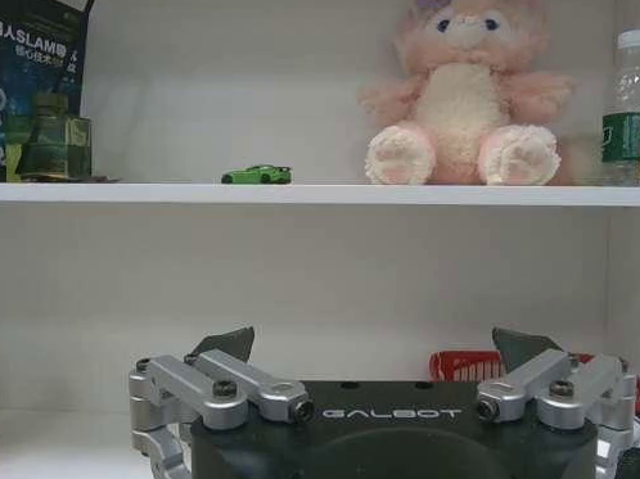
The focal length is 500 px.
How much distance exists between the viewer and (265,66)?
728 mm

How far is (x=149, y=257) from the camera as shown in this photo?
772 mm

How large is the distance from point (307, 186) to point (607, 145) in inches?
13.93

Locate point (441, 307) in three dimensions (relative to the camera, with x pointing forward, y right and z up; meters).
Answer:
(0.723, 0.176, -0.099)

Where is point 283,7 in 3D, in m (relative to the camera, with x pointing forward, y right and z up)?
(0.716, -0.052, 0.335)

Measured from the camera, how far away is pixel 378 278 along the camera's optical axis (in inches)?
28.76

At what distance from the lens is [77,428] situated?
2.456 ft

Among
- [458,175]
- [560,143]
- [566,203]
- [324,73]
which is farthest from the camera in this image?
[324,73]

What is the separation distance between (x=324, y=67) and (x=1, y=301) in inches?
24.10

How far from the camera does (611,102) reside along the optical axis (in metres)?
0.554

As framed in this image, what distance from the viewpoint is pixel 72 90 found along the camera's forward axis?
2.460 ft

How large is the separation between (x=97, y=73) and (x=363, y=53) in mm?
398

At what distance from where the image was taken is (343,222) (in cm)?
73.0

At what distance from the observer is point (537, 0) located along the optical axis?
0.609m

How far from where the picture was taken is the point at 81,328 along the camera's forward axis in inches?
31.29

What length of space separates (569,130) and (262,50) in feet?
1.475

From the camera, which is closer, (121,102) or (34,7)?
(34,7)

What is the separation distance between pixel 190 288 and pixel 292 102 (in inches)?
12.37

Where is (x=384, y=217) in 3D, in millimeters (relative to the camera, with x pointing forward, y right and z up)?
(722, 94, 31)

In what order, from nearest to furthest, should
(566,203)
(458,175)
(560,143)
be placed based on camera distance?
1. (566,203)
2. (458,175)
3. (560,143)

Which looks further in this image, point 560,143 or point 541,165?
point 560,143

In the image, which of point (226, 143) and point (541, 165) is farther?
point (226, 143)

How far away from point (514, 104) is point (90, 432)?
0.717m
